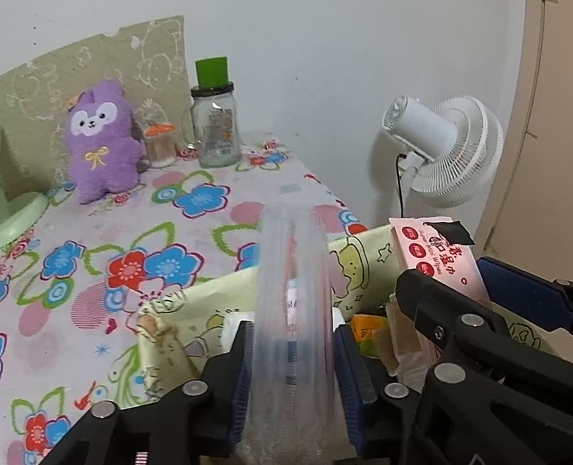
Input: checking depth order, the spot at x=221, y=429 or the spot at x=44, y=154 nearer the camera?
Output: The spot at x=221, y=429
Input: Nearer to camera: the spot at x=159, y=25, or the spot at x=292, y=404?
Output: The spot at x=292, y=404
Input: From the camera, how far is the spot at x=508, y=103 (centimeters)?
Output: 81.8 cm
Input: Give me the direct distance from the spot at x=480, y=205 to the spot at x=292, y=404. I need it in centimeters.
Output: 126.3 cm
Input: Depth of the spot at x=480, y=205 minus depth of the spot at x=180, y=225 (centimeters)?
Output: 68.2 cm
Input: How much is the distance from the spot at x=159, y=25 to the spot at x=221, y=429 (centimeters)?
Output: 62.5 cm
